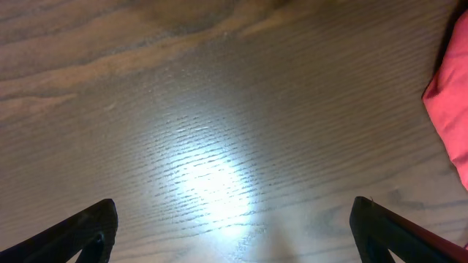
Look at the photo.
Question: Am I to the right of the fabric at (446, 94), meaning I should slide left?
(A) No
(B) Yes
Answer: A

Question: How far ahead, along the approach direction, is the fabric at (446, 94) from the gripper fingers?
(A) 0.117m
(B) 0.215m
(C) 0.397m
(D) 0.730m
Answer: A

